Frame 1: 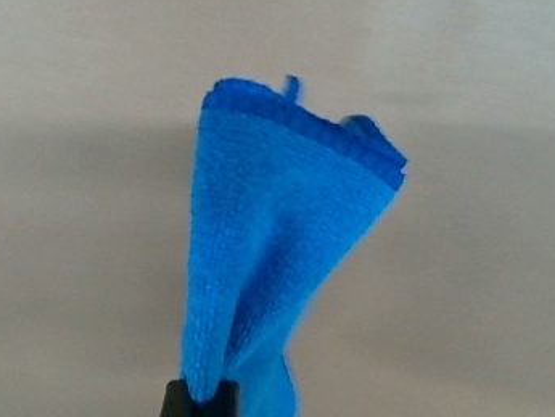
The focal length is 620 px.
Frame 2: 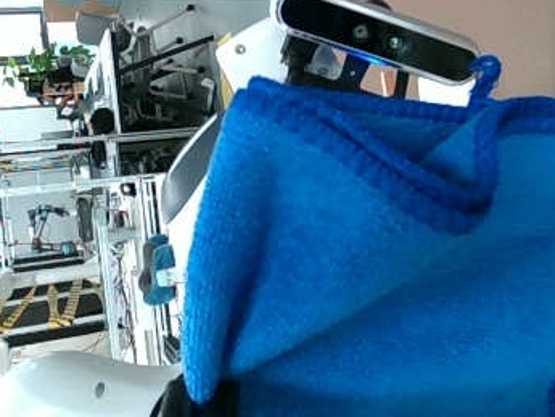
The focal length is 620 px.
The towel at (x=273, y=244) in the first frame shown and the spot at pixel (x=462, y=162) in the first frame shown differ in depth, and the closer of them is the towel at (x=273, y=244) in the first frame shown.
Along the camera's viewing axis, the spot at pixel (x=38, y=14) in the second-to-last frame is 35.7 centimeters out.
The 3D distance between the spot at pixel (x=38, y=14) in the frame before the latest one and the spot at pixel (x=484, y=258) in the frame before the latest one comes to 29.1 centimeters.
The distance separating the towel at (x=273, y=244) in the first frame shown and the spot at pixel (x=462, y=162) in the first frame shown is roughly 21.6 centimeters.
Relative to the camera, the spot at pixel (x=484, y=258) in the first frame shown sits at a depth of 34.3 centimeters.
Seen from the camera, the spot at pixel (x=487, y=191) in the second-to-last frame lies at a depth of 33.6 centimeters.
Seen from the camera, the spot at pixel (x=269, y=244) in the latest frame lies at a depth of 14.2 centimeters.
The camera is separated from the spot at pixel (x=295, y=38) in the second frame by 27.2 centimeters.
